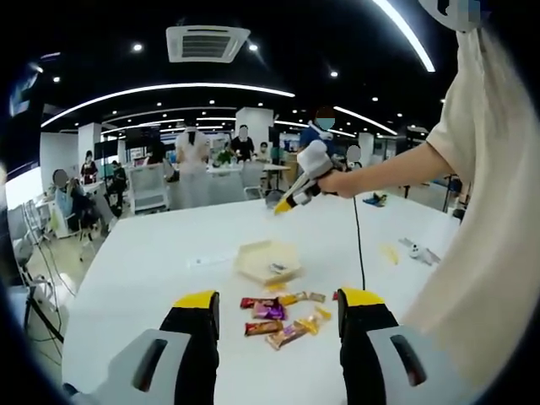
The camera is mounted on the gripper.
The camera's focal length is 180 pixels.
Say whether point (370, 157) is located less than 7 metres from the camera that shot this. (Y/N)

Y

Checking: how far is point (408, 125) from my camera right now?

Depth: 4.22 metres.

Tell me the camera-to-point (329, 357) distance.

Roughly 0.25 metres.

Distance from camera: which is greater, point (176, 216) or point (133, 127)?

Point (133, 127), by depth.

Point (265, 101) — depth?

It's 5.20 metres away.

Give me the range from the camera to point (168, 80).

Depth: 2.57 metres.

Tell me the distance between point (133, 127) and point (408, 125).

Approximately 7.13 metres.

